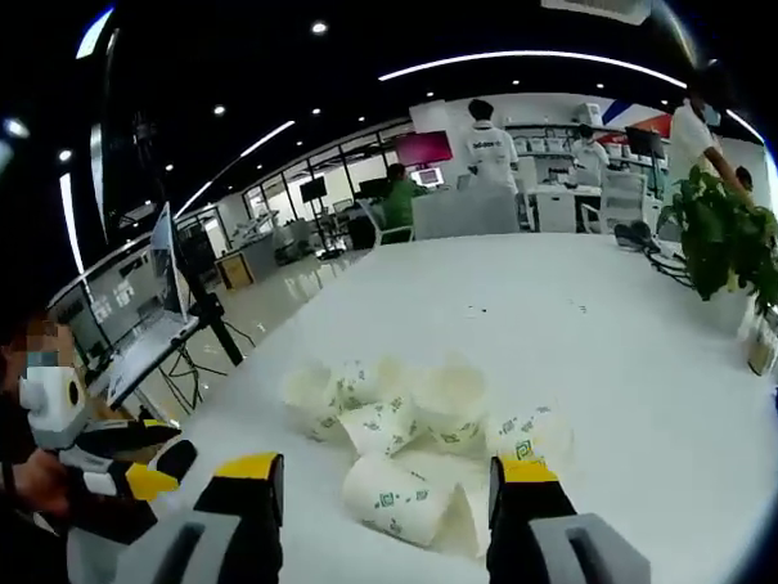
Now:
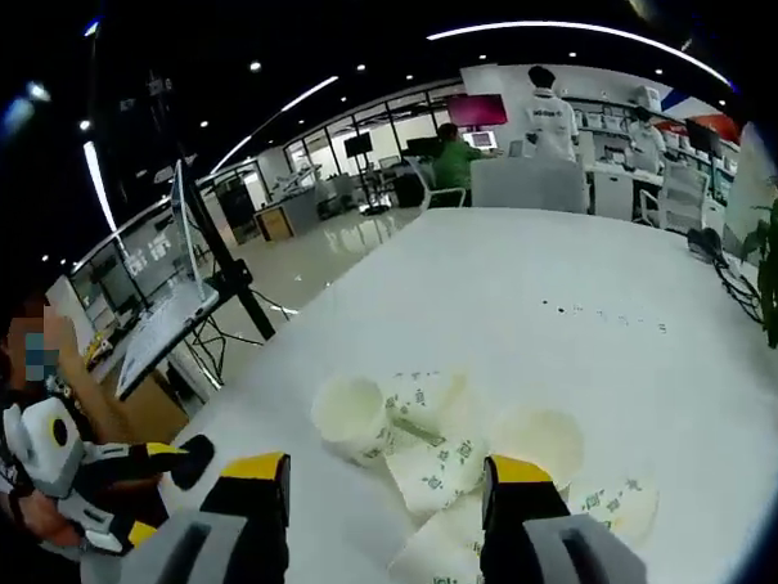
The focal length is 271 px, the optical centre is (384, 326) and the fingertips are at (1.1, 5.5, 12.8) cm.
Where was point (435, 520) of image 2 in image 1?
[376, 452]
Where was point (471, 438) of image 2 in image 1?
[402, 396]
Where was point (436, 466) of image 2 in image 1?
[374, 415]
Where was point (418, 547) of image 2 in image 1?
[364, 471]
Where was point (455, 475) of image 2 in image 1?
[392, 422]
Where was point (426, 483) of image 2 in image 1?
[366, 427]
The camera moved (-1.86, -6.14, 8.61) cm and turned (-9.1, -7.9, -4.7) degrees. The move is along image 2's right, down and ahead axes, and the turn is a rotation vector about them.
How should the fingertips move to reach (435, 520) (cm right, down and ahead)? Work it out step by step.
Match in image 1: (376, 452)
Lens distortion: too large to triangulate
Estimated depth ≈ 15.5 cm
Right of the camera ≈ 3.6 cm
Down from the camera ≈ 13.8 cm
From the fingertips = (right, down, depth) − fingertips = (3.6, 13.8, 15.5) − (1.1, 5.5, 12.8) = (2.5, 8.3, 2.7) cm
If I closed now, would that point be between the fingertips? no
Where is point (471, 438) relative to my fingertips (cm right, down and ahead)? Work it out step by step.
Match in image 1: (402, 396)
Lens distortion: too large to triangulate
Estimated depth ≈ 21.0 cm
Right of the camera ≈ 7.4 cm
Down from the camera ≈ 9.5 cm
From the fingertips = (right, down, depth) − fingertips = (7.4, 9.5, 21.0) − (1.1, 5.5, 12.8) = (6.3, 4.0, 8.2) cm
If I closed now, would that point be between the fingertips? no
